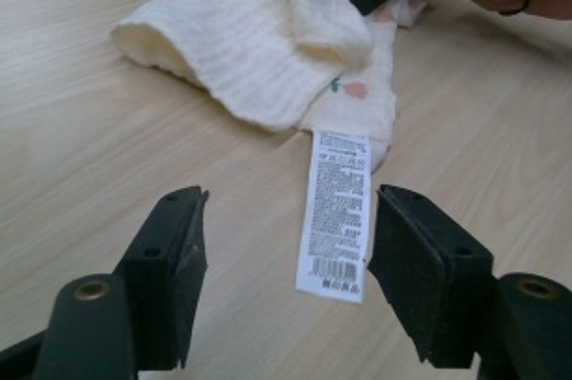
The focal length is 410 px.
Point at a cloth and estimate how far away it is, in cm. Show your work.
Location: (252, 30)
Endpoints: (155, 0), (390, 73)
Size in the image = sqrt((390 - 155)^2 + (73 - 0)^2) = 246 px
True size ≈ 15.3 cm
Distance from the camera = focal length * true size / size in the image = 410 * 15.3 / 246 = 25.5 cm
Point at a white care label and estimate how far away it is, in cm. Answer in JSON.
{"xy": [334, 235], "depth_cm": 18.2}
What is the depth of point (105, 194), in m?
0.169
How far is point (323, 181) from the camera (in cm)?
19.9
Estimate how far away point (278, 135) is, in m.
0.212
